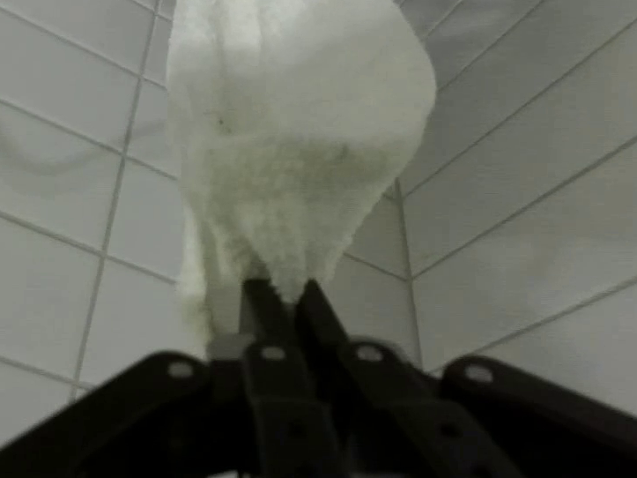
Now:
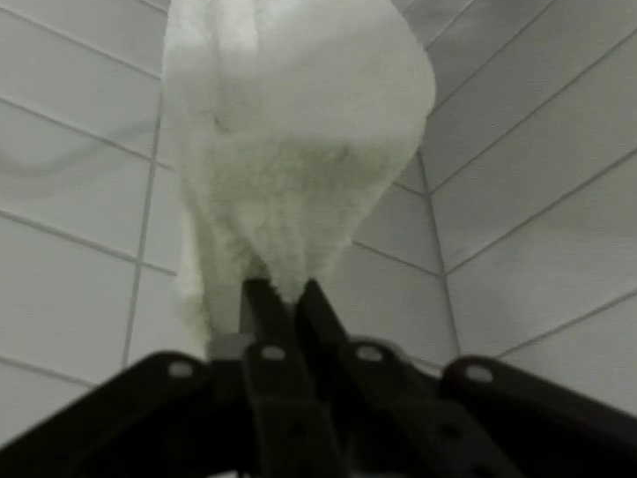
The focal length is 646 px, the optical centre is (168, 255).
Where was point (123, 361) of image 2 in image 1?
[84, 354]
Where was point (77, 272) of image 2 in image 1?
[41, 263]
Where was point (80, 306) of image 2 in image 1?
[42, 296]
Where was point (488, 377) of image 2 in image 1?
on the gripper
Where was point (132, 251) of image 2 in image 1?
[97, 245]
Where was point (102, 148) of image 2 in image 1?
[75, 142]
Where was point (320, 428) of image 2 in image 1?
on the gripper
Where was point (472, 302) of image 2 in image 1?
[435, 308]
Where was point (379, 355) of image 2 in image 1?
on the gripper
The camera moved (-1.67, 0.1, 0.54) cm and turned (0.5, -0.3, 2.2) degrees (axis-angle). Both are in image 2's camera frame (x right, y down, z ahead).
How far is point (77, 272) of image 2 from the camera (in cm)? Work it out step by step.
Match in image 1: (41, 263)
Lens distortion: small
With the camera's turn undone = (41, 263) rotated by (-0.5, 0.3, -2.2) degrees = (45, 273)
Shift in x = 45 - 77 = -32 px
Pixels from centre = 45 - 168 = -123 px
Depth = (focal length * move right - pixels from centre * move ahead) / shift = (646 * (-1.67) - (-123) * 0.54) / (-32) = (-1078.82 - (-66.42)) / (-32) = -1012.4 / (-32) = 31.6 cm
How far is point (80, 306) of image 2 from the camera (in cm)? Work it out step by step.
Match in image 1: (42, 296)
Lens distortion: small
With the camera's turn undone = (42, 296) rotated by (-0.5, 0.3, -2.2) degrees = (47, 306)
Shift in x = 47 - 80 = -33 px
Pixels from centre = 47 - 168 = -121 px
Depth = (focal length * move right - pixels from centre * move ahead) / shift = (646 * (-1.67) - (-121) * 0.54) / (-33) = (-1078.82 - (-65.34)) / (-33) = -1013.48 / (-33) = 30.7 cm
